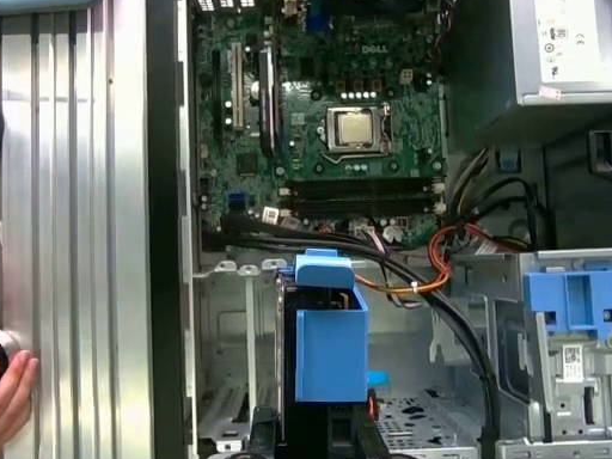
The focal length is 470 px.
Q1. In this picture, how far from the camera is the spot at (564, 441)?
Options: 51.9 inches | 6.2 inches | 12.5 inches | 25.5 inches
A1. 12.5 inches

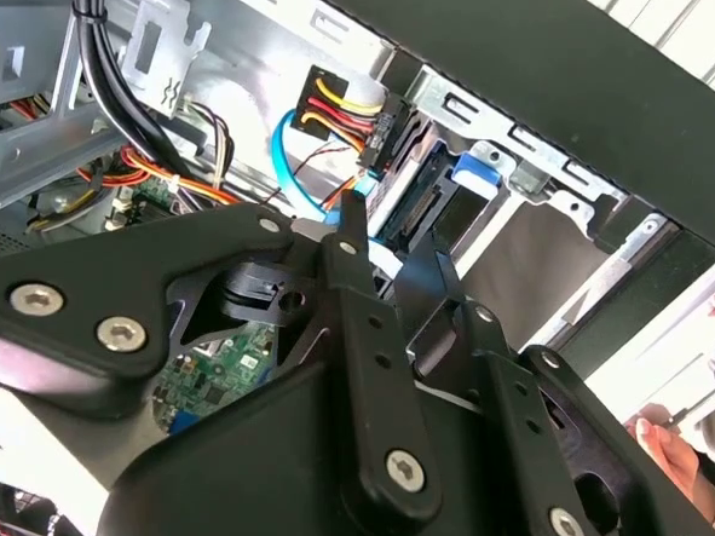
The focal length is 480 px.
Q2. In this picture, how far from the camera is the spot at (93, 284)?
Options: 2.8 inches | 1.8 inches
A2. 2.8 inches

